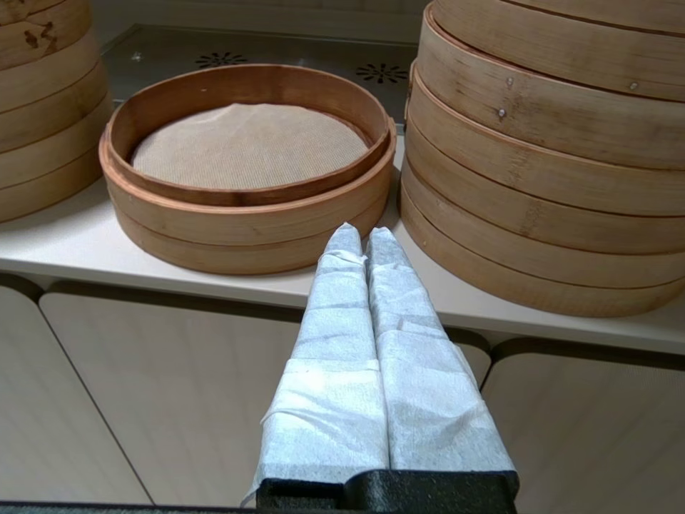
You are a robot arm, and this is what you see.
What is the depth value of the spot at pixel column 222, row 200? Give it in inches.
It's roughly 13.3 inches from the lens.

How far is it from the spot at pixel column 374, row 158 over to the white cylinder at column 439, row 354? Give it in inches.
I can't find the white cylinder in this picture.

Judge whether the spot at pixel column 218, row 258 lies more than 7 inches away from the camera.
yes

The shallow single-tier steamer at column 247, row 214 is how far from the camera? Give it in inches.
Roughly 13.4 inches from the viewpoint.

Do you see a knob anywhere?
no

